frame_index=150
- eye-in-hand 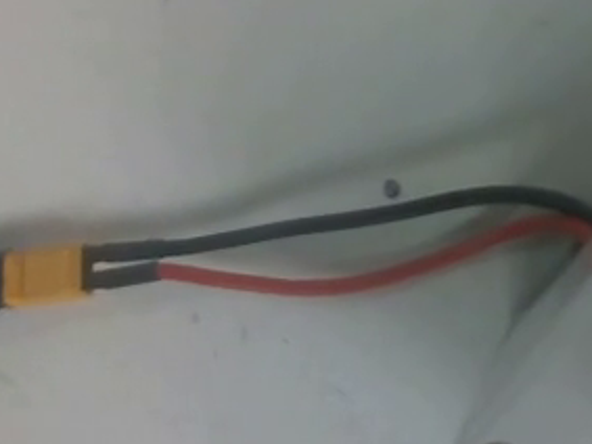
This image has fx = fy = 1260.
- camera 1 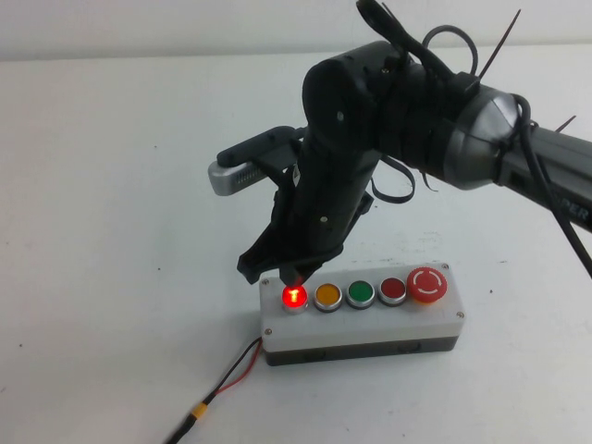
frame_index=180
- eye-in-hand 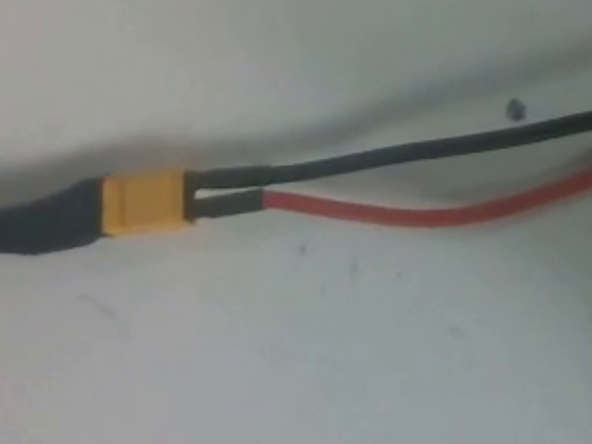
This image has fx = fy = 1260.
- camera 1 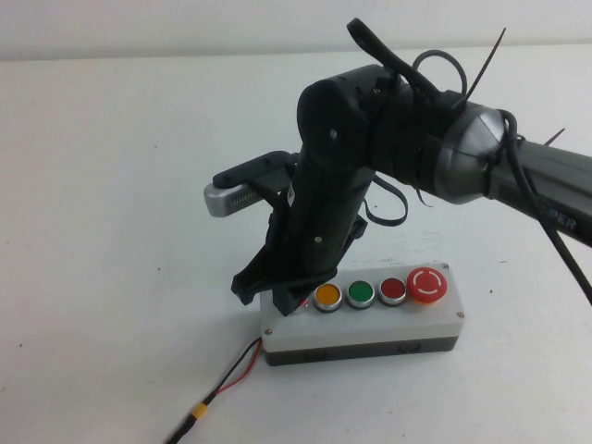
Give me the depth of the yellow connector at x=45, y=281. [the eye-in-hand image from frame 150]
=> around 23.8 centimetres
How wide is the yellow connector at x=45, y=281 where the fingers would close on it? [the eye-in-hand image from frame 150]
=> around 1.5 centimetres
